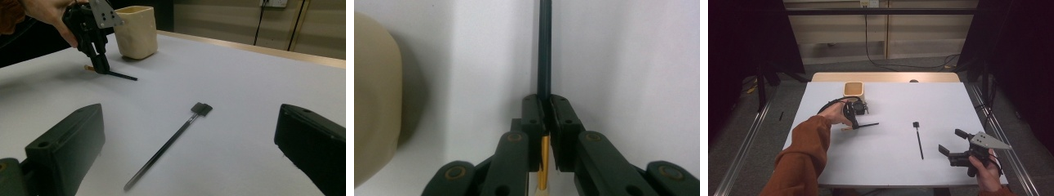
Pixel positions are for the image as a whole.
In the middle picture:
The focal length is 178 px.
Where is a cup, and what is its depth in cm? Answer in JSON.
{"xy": [373, 107], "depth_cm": 7.9}
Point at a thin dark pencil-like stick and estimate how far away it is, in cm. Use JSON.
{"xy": [543, 49], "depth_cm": 9.3}
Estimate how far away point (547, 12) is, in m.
0.09
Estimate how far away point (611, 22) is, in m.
0.10
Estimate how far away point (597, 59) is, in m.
0.10
